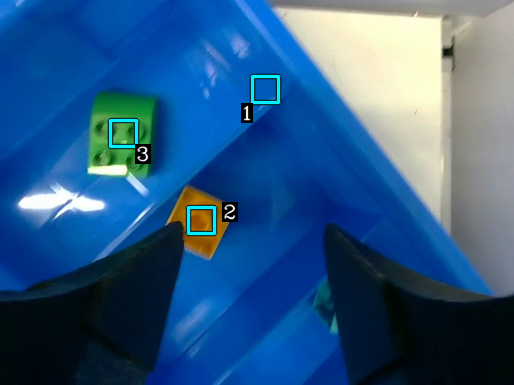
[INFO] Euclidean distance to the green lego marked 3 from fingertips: 3.5 in
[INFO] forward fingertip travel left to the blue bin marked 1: 2.6 in
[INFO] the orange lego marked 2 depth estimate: 7.1 in
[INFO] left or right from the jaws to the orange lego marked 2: left
